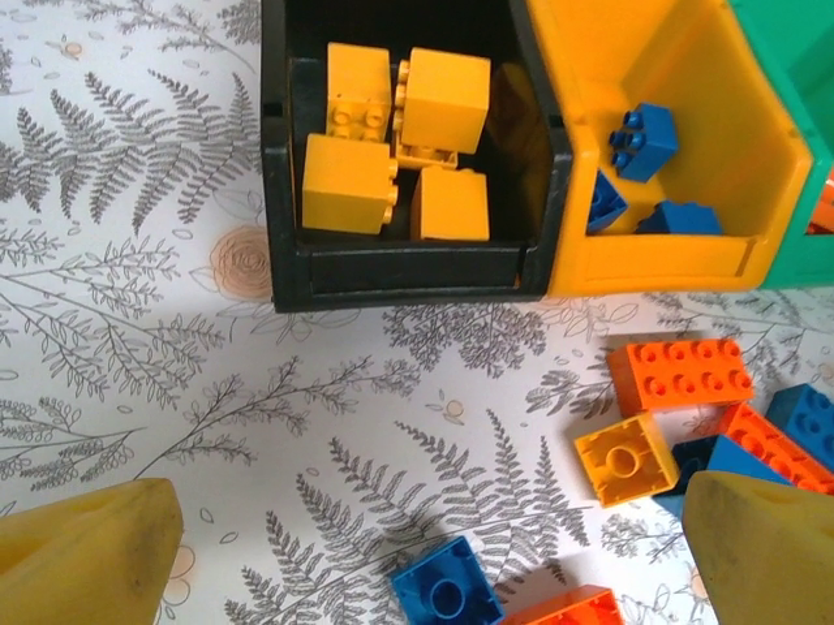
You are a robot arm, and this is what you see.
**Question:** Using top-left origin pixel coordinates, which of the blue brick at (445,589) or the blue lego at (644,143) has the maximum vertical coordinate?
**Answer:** the blue brick

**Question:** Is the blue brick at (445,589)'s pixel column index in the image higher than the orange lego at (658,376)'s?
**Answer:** no

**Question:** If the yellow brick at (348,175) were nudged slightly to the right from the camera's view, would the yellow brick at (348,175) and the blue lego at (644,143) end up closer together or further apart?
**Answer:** closer together

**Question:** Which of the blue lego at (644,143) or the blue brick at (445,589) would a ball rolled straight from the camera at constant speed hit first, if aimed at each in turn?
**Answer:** the blue brick

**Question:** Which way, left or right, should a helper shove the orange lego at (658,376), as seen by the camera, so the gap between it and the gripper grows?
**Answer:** right

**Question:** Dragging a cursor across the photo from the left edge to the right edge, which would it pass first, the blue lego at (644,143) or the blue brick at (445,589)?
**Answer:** the blue brick

